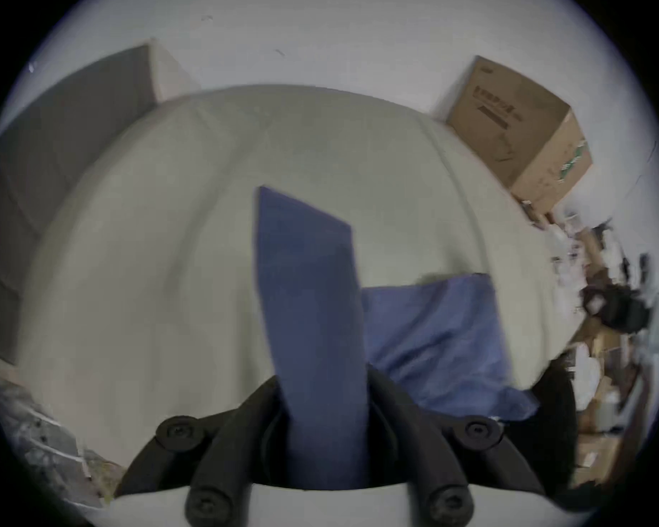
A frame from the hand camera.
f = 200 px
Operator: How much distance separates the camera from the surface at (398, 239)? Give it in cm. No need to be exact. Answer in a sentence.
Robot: The surface at (398, 239) has a depth from the camera of 28cm.
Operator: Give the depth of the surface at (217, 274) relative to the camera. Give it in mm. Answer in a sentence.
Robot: Relative to the camera, the surface at (217, 274) sits at a depth of 198mm.
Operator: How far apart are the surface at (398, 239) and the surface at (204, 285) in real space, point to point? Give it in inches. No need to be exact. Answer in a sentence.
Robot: The direct distance between the surface at (398, 239) and the surface at (204, 285) works out to 10in.
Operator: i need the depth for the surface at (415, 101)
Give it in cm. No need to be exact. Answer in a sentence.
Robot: Looking through the camera, the surface at (415, 101) is about 76cm away.
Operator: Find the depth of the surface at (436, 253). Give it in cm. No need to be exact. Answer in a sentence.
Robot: The z-distance from the camera to the surface at (436, 253) is 28cm.
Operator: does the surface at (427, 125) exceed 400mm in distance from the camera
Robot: yes
